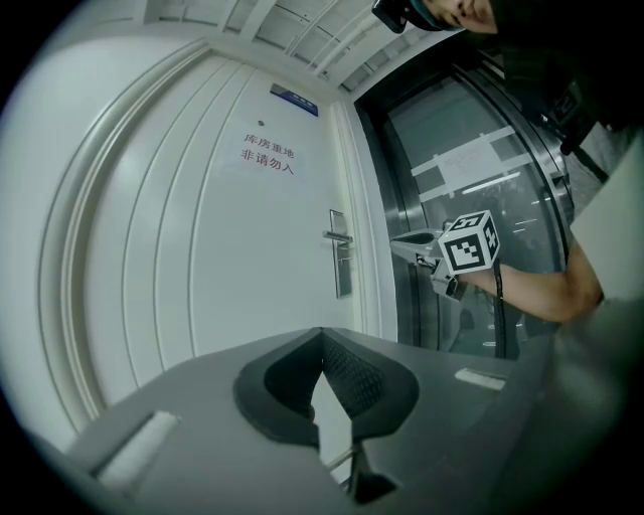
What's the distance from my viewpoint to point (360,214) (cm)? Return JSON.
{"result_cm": 62.4}

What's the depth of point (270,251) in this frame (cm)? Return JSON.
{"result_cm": 40.4}

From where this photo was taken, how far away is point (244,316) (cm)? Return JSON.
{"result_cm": 33.3}

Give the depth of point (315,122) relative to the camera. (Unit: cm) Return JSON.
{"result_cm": 63.2}

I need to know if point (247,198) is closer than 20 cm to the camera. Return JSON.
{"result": false}

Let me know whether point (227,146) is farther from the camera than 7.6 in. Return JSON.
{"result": true}

